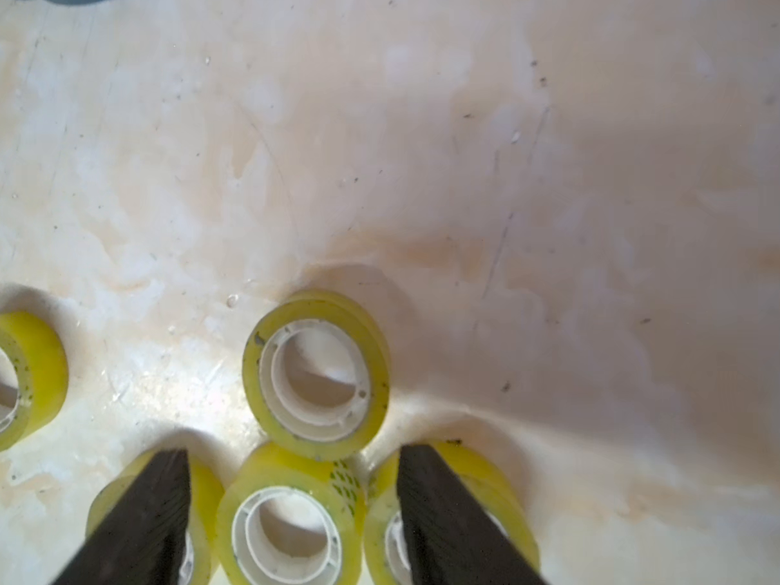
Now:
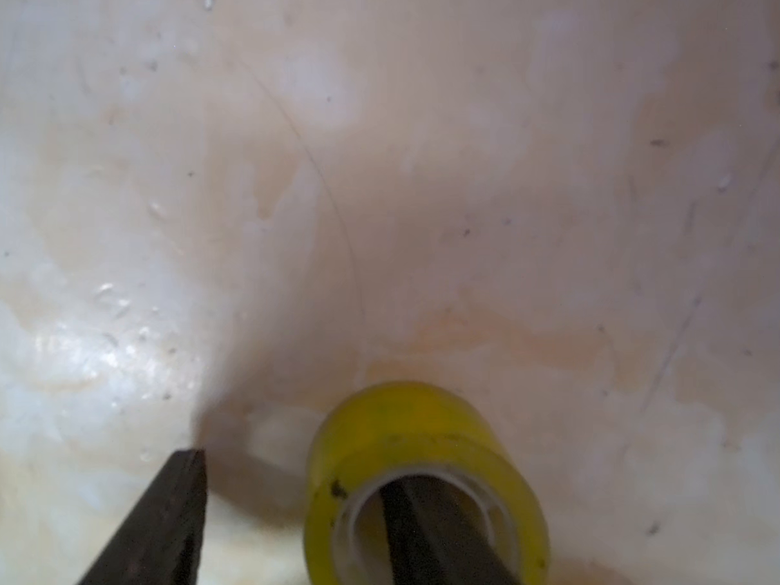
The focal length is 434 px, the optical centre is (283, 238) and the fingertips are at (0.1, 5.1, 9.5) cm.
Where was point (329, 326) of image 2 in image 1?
[277, 244]
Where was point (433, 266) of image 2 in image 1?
[337, 202]
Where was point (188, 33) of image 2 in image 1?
[196, 77]
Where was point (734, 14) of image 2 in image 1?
[504, 36]
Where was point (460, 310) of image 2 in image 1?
[356, 229]
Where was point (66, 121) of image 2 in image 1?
[133, 130]
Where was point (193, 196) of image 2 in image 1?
[199, 167]
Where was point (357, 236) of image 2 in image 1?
[291, 185]
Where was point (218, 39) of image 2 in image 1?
[212, 79]
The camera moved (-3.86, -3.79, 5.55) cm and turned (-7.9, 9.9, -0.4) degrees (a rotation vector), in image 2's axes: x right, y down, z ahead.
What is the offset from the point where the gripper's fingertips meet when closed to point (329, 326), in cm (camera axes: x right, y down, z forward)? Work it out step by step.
In image 1: (277, 244)
Lens distortion: small
Without the rotation = (277, 244) rotated by (7.9, -9.9, 0.4) degrees = (201, 183)
Shift in y = 183 - 326 = -143 px
Pixels from centre = 183 - 238 = -55 px
Depth = (focal length × move down - pixels from centre × move ahead) / shift = (434 × (-3.79) - (-55) × 5.55) / (-143) = (-1644.86 - (-305.25)) / (-143) = -1339.61 / (-143) = 9.4 cm
Right of the camera = (x - centre x) × depth / focal length = (329 - 283) × 9.4 / 434 = 1.0 cm
Down from the camera = (y - centre y) × depth / focal length = (326 - 238) × 9.4 / 434 = 1.9 cm
From the fingertips = (right, down, depth) - fingertips = (1.0, 1.9, 9.4) - (0.1, 5.1, 9.5) = (0.9, -3.2, -0.1) cm
If I closed now, would that point be between the fingertips? no
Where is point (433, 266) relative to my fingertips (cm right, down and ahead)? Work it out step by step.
In image 1: (337, 202)
Lens distortion: small
Without the rotation = (337, 202) rotated by (7.9, -9.9, 0.4) degrees = (262, 141)
Shift in x = 262 - 433 = -171 px
Pixels from centre = 262 - 283 = -21 px
Depth = (focal length × move right - pixels from centre × move ahead) / shift = (434 × (-3.86) - (-21) × 5.55) / (-171) = (-1675.24 - (-116.55)) / (-171) = -1558.69 / (-171) = 9.1 cm
Right of the camera = (x - centre x) × depth / focal length = (433 - 283) × 9.1 / 434 = 3.1 cm
Down from the camera = (y - centre y) × depth / focal length = (266 - 238) × 9.1 / 434 = 0.6 cm
From the fingertips = (right, down, depth) - fingertips = (3.1, 0.6, 9.1) - (0.1, 5.1, 9.5) = (3.0, -4.5, -0.4) cm
If I closed now, would that point be between the fingertips? no
